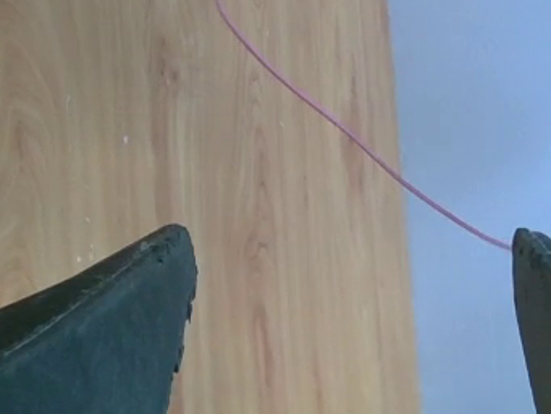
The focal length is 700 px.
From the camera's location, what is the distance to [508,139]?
0.714 metres

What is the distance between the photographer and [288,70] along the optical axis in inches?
20.62

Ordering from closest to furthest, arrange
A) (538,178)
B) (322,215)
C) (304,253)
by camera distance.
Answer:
(304,253), (322,215), (538,178)

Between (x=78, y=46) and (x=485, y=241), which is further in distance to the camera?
(x=485, y=241)

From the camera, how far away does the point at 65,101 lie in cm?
31.5

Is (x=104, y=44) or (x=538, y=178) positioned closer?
(x=104, y=44)

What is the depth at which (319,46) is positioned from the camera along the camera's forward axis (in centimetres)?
58.1

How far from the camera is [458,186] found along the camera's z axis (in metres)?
0.738

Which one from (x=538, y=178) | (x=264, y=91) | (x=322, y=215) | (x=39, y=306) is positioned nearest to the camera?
(x=39, y=306)

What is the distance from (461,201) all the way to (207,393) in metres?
0.429

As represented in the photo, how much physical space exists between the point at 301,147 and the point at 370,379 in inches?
9.03

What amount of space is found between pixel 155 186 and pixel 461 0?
0.507m

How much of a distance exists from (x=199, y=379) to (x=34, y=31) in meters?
0.197

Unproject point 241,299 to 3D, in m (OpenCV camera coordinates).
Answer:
(-0.019, 0.056, 0.436)

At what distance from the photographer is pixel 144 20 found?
369 millimetres

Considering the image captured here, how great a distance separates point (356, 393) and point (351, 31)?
13.09 inches

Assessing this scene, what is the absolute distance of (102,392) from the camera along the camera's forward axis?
0.349ft

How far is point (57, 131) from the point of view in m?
0.309

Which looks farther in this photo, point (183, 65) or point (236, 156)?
point (236, 156)

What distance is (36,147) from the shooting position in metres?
0.299

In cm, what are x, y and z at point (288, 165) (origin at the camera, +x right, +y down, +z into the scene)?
(1.1, -3.1, 51.1)

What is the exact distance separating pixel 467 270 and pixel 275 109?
34.4cm

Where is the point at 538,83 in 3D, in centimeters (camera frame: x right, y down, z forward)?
(28.0, -13.1, 70.1)
